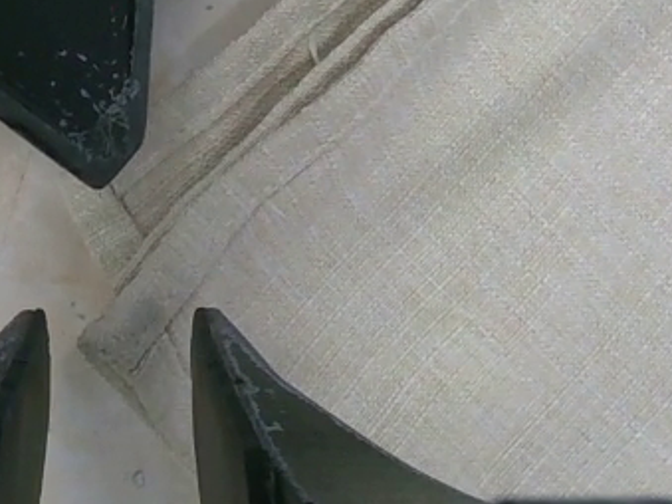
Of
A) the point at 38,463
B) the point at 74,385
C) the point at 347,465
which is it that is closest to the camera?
the point at 347,465

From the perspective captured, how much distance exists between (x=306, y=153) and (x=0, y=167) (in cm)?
6.0

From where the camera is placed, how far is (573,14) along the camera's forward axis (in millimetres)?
194

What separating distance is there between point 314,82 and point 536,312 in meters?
0.066

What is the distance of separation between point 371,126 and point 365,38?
0.018 metres

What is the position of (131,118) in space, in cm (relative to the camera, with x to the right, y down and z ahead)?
(-3.3, -2.1, 13.4)

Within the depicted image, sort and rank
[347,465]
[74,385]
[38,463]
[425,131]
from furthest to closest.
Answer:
[425,131] > [74,385] > [38,463] > [347,465]

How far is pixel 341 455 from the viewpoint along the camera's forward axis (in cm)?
9.0

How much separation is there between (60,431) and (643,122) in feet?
0.453

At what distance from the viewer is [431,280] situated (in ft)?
0.603

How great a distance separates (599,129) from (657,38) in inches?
0.95

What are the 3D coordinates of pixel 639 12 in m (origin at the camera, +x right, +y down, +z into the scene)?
(0.063, -0.051, 0.199)

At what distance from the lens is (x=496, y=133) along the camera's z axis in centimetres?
18.8

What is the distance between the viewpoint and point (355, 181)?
0.179 meters

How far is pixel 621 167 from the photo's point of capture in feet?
0.647

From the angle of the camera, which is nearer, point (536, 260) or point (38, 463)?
point (38, 463)

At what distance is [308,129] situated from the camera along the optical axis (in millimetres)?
172

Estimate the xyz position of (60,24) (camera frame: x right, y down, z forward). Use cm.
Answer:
(-3.8, -3.2, 11.3)

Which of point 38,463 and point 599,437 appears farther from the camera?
point 599,437

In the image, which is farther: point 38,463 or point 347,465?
point 38,463

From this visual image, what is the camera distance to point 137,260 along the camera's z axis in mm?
162

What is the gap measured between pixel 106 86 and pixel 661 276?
0.424 ft

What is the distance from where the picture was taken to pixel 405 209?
0.182 m
